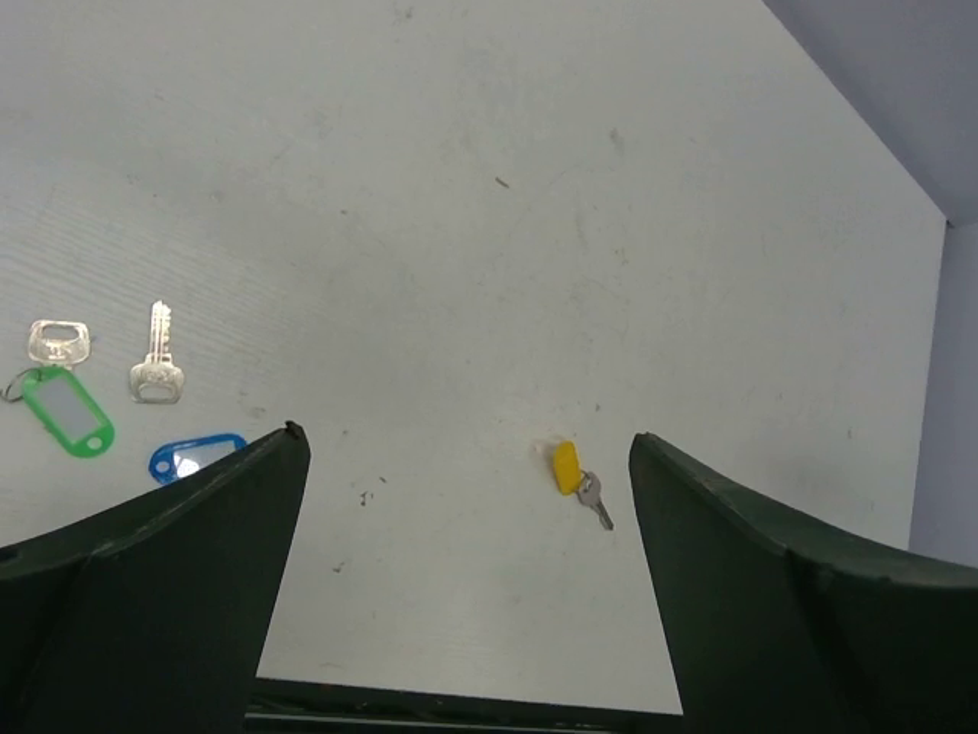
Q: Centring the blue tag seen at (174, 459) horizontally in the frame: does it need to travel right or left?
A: right
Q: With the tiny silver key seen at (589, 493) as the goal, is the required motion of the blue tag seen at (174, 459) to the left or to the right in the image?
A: right
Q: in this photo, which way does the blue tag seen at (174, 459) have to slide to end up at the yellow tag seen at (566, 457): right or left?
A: right
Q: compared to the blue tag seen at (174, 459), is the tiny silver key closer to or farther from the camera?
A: farther
